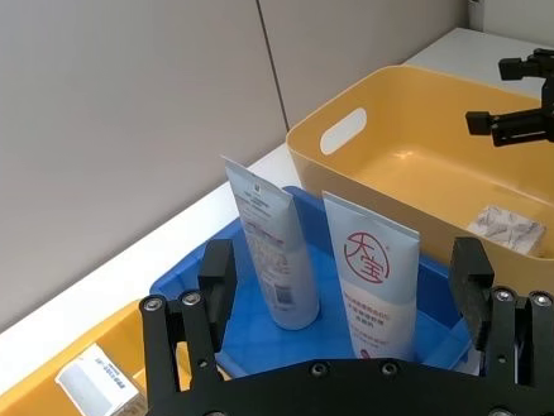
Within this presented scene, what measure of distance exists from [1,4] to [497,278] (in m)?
0.438

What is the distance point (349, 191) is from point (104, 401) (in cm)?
26.9

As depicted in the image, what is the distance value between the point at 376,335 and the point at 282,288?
0.323 feet

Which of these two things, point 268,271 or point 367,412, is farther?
point 268,271

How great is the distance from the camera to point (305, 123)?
1.742 feet

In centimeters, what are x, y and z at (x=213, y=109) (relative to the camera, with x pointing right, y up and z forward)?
(-7.4, 11.7, 59.6)

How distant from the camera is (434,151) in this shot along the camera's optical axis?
62.3 centimetres

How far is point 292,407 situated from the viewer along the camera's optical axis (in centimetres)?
10.8

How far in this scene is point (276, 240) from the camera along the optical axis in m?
0.385

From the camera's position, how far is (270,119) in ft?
2.224

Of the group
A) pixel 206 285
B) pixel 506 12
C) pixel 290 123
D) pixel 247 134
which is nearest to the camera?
pixel 206 285

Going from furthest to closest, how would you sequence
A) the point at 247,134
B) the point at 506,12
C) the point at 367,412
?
the point at 506,12 > the point at 247,134 > the point at 367,412

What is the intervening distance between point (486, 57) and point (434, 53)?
9.1cm

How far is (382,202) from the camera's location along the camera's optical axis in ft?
1.432

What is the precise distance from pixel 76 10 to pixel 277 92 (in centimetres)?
28.7

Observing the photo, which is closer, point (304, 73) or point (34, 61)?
point (34, 61)

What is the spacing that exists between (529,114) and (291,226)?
194mm

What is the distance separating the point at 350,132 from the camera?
2.274ft

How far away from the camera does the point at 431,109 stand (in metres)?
0.587

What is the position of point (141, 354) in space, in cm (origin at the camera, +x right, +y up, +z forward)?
(-12.0, -13.1, 45.8)

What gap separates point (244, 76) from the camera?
0.607 m

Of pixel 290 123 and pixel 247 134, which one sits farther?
pixel 290 123

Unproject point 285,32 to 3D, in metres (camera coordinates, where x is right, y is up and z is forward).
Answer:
(0.011, 0.221, 0.622)
